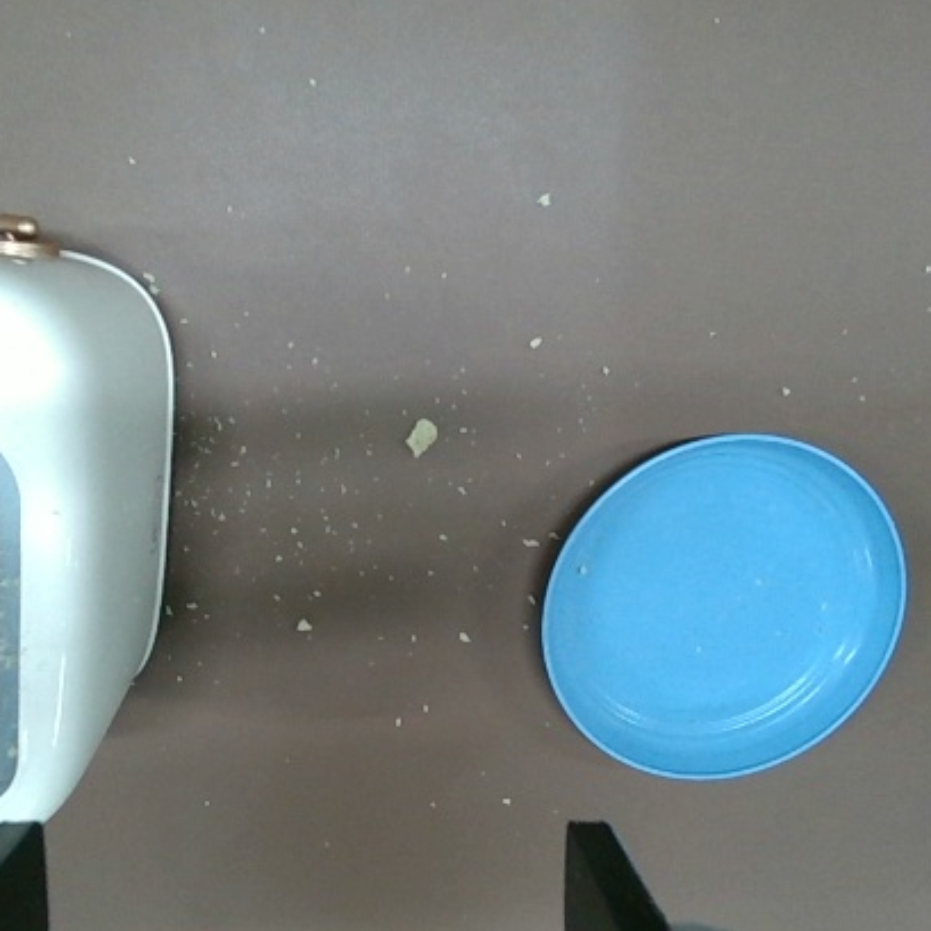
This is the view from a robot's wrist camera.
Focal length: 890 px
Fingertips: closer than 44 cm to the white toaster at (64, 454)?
Yes
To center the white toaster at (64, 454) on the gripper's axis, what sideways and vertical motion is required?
9.1 cm to the left; 6.8 cm up
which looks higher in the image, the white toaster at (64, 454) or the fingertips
The white toaster at (64, 454)
